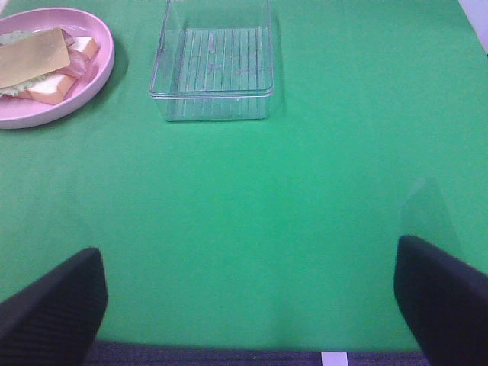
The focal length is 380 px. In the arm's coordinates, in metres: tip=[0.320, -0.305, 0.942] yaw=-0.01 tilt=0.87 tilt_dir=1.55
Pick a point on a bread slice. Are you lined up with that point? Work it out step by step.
Bread slice: at (49, 91)
Going straight down, the gripper lands at: (235, 336)
Offset right in the image ≈ -0.213 m
Offset up in the image ≈ 0.261 m
Image right, in the arm's axes = (cos(yaw), sin(yaw)) = (cos(-0.01), sin(-0.01)) = (1.000, -0.010)
Image up, in the arm's axes = (-sin(yaw), cos(yaw)) = (0.010, 1.000)
Move = offset right · image right + offset up · image up = -0.213 · (1.000, -0.010) + 0.261 · (0.010, 1.000) = (-0.210, 0.263) m
Goal = tip + move = (0.320, -0.305) + (-0.210, 0.263) = (0.110, -0.042) m
Distance to move = √((-0.210)² + 0.263²) = 0.337 m
Lined up (within 0.02 m)? 0.337 ≥ 0.02, so no
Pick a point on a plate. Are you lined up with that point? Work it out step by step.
Plate: at (19, 113)
Going straight down, the gripper lands at: (235, 336)
Offset right in the image ≈ -0.250 m
Offset up in the image ≈ 0.242 m
Image right, in the arm's axes = (cos(yaw), sin(yaw)) = (cos(-0.01), sin(-0.01)) = (1.000, -0.010)
Image up, in the arm's axes = (-sin(yaw), cos(yaw)) = (0.010, 1.000)
Move = offset right · image right + offset up · image up = -0.250 · (1.000, -0.010) + 0.242 · (0.010, 1.000) = (-0.248, 0.244) m
Goal = tip + move = (0.320, -0.305) + (-0.248, 0.244) = (0.072, -0.061) m
Distance to move = √((-0.248)² + 0.244²) = 0.348 m
Lined up (within 0.02 m)? 0.348 ≥ 0.02, so no
